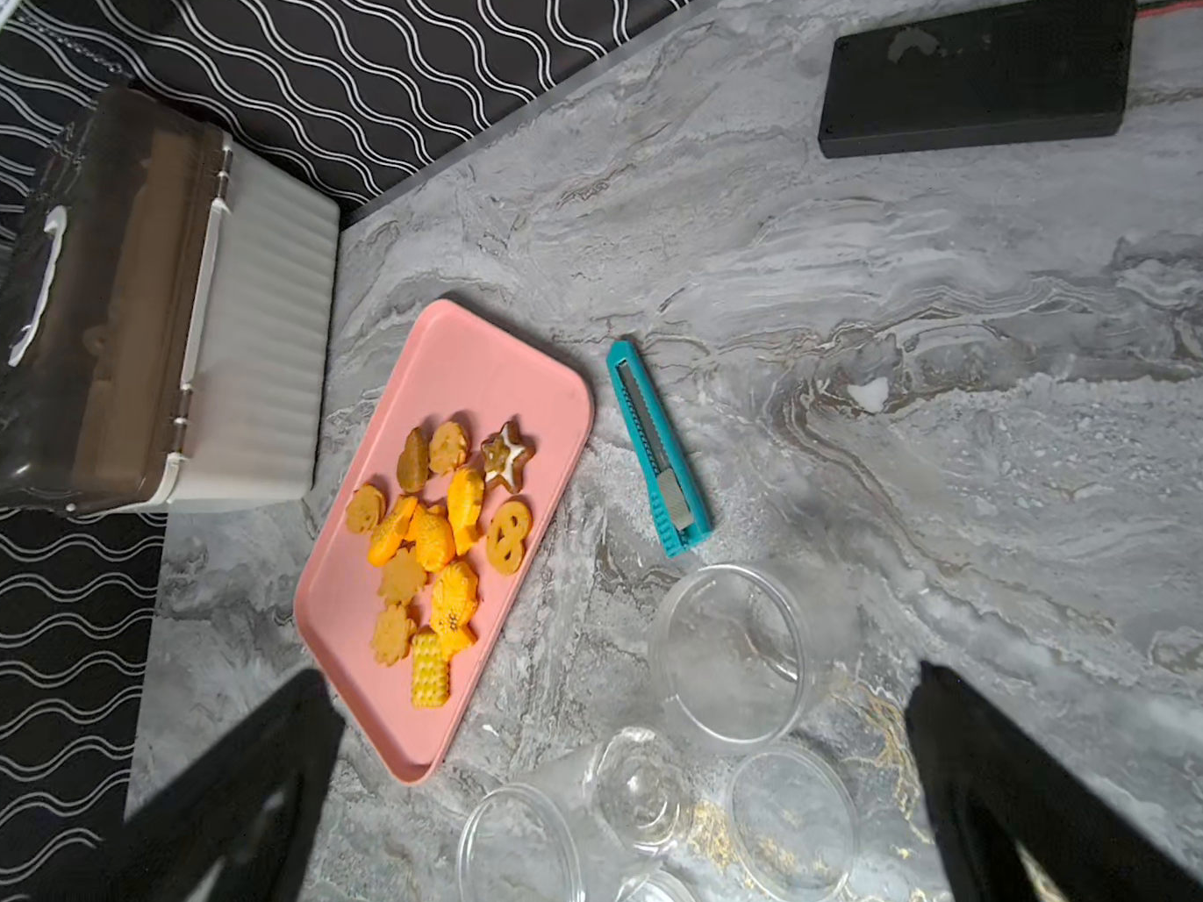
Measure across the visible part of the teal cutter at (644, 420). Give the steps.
Real span ~ 14.1 cm
Opposite edges: (616, 342), (691, 547)
Span in pixels = sqrt((691 - 616)**2 + (547 - 342)**2) = 218 px
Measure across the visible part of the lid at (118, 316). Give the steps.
Real span ~ 16.6 cm
Opposite edges: (4, 283), (186, 336)
Span in pixels = sqrt((186 - 4)**2 + (336 - 283)**2) = 190 px
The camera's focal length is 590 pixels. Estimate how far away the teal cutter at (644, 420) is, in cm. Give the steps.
Depth = focal length * real span / span in pixels = 590 * 14.1 / 218 = 38.2 cm
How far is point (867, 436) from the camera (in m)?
0.329
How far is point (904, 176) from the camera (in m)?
0.354
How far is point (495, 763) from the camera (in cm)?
40.4
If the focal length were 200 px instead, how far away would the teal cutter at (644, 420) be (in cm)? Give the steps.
Depth = focal length * real span / span in pixels = 200 * 14.1 / 218 = 12.9 cm
